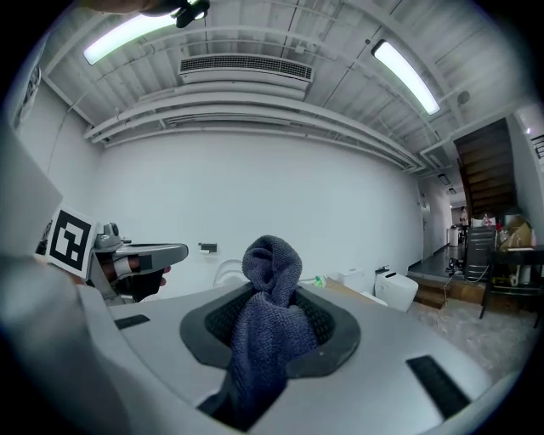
(1) Work out how far the cloth near (270, 263) is from the spot at (285, 182). I need it in metres. Return JSON.
Solution: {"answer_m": 1.5}
(2) How far back from the lens is the spot at (161, 193) (metres)? Return JSON.
Solution: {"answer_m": 1.2}
(3) depth check: the spot at (324, 130) vs the cloth near (270, 263), which is farther
Return JSON.
Solution: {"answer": "spot at (324, 130)"}
(4) Distance of the spot at (301, 212) from the lens (metres)? Return JSON.
Solution: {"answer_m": 1.5}
(5) What distance separates the spot at (244, 135) from the camera (metres)? Return JSON.
Solution: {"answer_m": 1.4}
(6) Between the spot at (357, 113) and the spot at (201, 222), how far is it (metres)? Return JSON.
Solution: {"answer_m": 2.5}
(7) How far does the spot at (357, 113) lie from the point of view of this shot (metres)? Return JSON.
Solution: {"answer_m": 1.3}
(8) Judging from the image, how far is the spot at (324, 130) from the spot at (161, 193) (metres)? Return JSON.
Solution: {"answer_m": 2.2}
